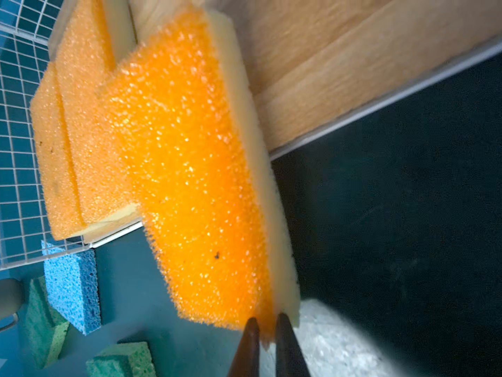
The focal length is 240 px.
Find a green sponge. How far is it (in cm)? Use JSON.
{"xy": [47, 326], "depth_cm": 28.5}
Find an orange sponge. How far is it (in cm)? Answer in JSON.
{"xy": [182, 119], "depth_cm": 8.4}
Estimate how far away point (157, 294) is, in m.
0.173
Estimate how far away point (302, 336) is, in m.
0.107
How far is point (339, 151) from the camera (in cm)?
9.0
